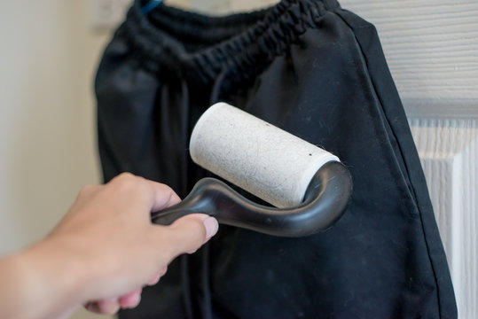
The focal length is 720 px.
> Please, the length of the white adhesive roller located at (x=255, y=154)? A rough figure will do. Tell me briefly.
The estimated length of the white adhesive roller located at (x=255, y=154) is 98 mm.
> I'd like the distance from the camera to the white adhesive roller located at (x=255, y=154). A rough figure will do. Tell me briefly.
The range from the camera to the white adhesive roller located at (x=255, y=154) is 555 mm.
